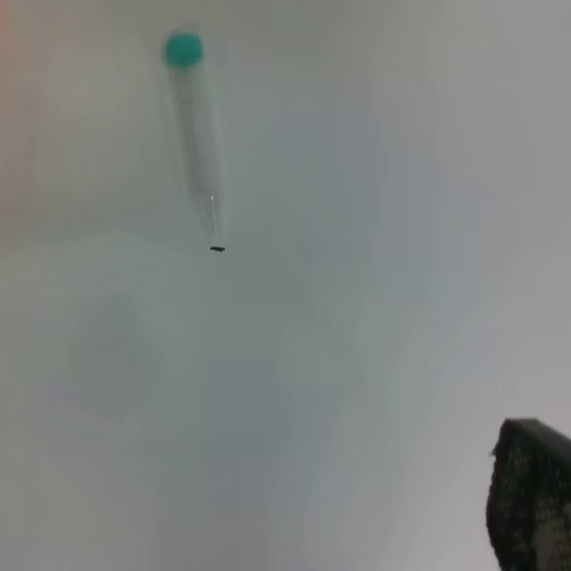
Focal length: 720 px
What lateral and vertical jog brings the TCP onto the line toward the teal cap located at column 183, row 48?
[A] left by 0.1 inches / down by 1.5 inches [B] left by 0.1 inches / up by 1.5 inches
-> [B] left by 0.1 inches / up by 1.5 inches
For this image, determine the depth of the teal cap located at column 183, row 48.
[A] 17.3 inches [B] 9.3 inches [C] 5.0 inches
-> [A] 17.3 inches
